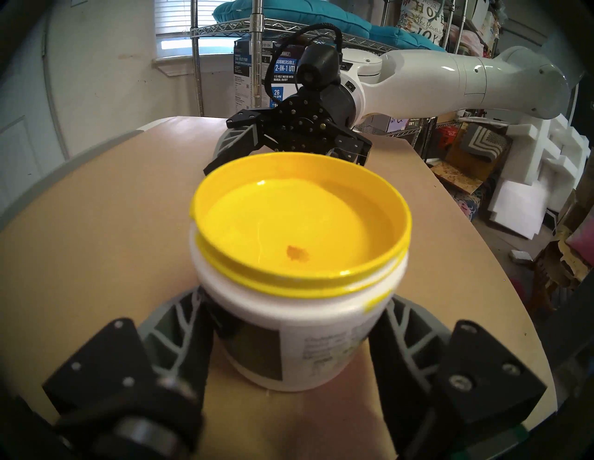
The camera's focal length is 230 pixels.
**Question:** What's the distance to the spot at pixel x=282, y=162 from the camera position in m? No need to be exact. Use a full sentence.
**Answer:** Relative to the camera, the spot at pixel x=282, y=162 sits at a depth of 0.11 meters.

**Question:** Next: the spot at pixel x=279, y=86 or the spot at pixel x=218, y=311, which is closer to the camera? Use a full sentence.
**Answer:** Out of the spot at pixel x=279, y=86 and the spot at pixel x=218, y=311, closest to the camera is the spot at pixel x=218, y=311.

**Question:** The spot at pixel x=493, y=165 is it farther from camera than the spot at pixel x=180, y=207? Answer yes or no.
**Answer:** yes

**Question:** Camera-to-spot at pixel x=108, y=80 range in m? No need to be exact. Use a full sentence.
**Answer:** The range from the camera to the spot at pixel x=108, y=80 is 0.62 meters.

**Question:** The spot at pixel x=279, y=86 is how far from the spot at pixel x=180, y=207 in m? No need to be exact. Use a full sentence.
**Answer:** The distance from the spot at pixel x=180, y=207 to the spot at pixel x=279, y=86 is 0.59 meters.

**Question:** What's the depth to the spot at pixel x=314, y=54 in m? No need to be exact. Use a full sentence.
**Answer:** Along the camera's viewing axis, the spot at pixel x=314, y=54 is 0.19 meters out.

